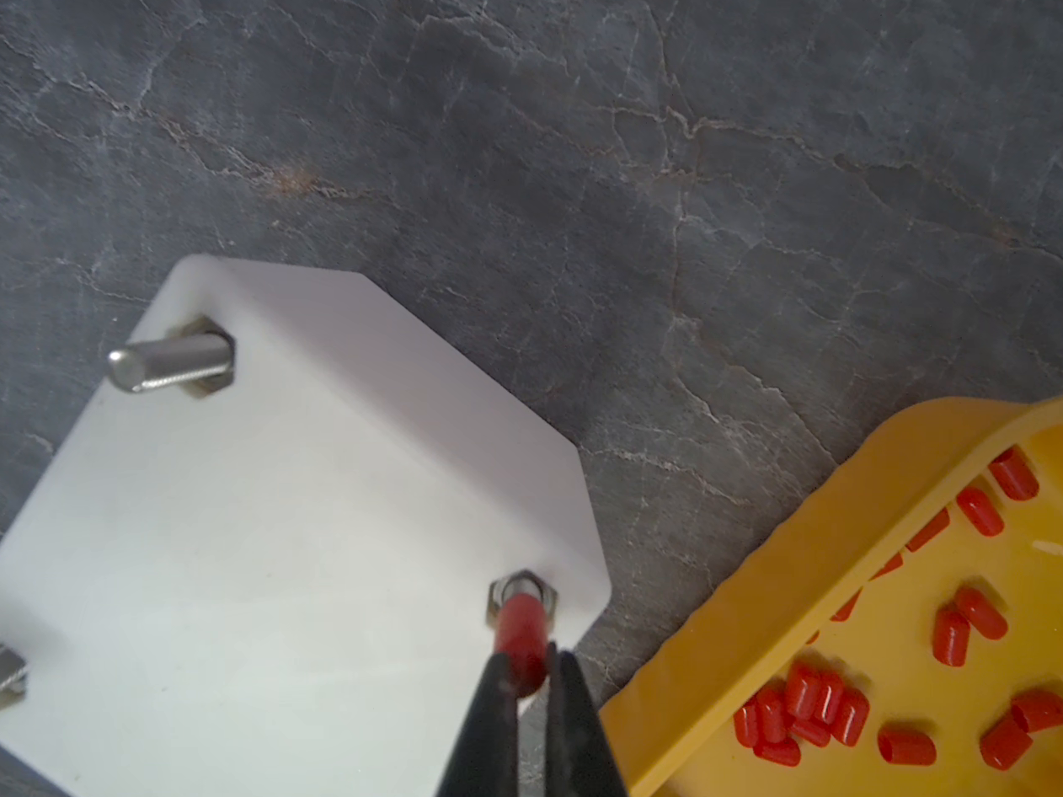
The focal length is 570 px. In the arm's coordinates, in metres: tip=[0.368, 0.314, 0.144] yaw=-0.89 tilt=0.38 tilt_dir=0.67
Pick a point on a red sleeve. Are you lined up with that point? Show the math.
Red sleeve: at (516, 631)
Where the gripper would land: (528, 625)
Offset right in the image ≈ -0.002 m
Offset up in the image ≈ 0.007 m
Image right, in the arm's axes = (cos(yaw), sin(yaw)) = (cos(-0.89), sin(-0.89)) = (0.629, -0.777)
Image up, in the arm's axes = (-sin(yaw), cos(yaw)) = (0.777, 0.629)
Move = offset right · image right + offset up · image up = -0.002 · (0.629, -0.777) + 0.007 · (0.777, 0.629) = (0.004, 0.006) m
Goal = tip + move = (0.368, 0.314) + (0.004, 0.006) = (0.372, 0.320) m
Distance to move = √(0.004² + 0.006²) = 0.007 m
Lined up (within 0.02 m)? 0.007 < 0.02, so yes
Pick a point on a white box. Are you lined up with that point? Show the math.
White box: at (255, 578)
Where the gripper would land: (528, 625)
Offset right in the image ≈ -0.056 m
Offset up in the image ≈ 0.008 m
Image right, in the arm's axes = (cos(yaw), sin(yaw)) = (cos(-0.89), sin(-0.89)) = (0.629, -0.777)
Image up, in the arm's axes = (-sin(yaw), cos(yaw)) = (0.777, 0.629)
Move = offset right · image right + offset up · image up = -0.056 · (0.629, -0.777) + 0.008 · (0.777, 0.629) = (-0.029, 0.049) m
Goal = tip + move = (0.368, 0.314) + (-0.029, 0.049) = (0.339, 0.363) m
Distance to move = √((-0.029)² + 0.049²) = 0.057 m
Lined up (within 0.02 m)? 0.057 ≥ 0.02, so no
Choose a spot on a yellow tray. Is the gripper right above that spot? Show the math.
Yellow tray: at (806, 558)
Where the gripper would land: (528, 625)
Offset right in the image ≈ 0.093 m
Offset up in the image ≈ -0.016 m, ignoring height (the point only appears above the landing spot because of the viewpoint)
Image right, in the arm's axes = (cos(yaw), sin(yaw)) = (cos(-0.89), sin(-0.89)) = (0.629, -0.777)
Image up, in the arm's axes = (-sin(yaw), cos(yaw)) = (0.777, 0.629)
Move = offset right · image right + offset up · image up = 0.093 · (0.629, -0.777) + (-0.016) · (0.777, 0.629) = (0.046, -0.082) m
Goal = tip + move = (0.368, 0.314) + (0.046, -0.082) = (0.414, 0.232) m
Distance to move = √(0.046² + (-0.082)²) = 0.094 m
Lined up (within 0.02 m)? 0.094 ≥ 0.02, so no
